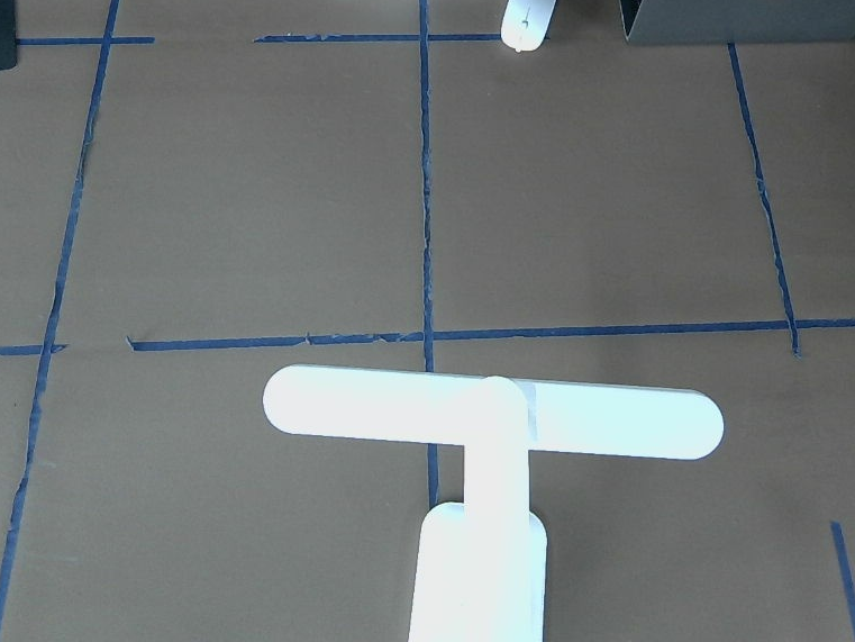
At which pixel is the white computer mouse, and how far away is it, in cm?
(528, 11), 99.2 cm
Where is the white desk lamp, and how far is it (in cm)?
(480, 566), 42.3 cm
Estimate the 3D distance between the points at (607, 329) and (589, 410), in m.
0.390
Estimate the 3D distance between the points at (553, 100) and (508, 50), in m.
0.093
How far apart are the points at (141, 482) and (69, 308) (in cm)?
20.9
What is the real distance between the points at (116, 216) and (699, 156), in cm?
68.6
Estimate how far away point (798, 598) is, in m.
0.740
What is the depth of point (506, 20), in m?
0.989
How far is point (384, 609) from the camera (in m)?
0.726
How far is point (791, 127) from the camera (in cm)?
96.8
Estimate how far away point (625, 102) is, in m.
0.970
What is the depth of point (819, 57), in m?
1.013
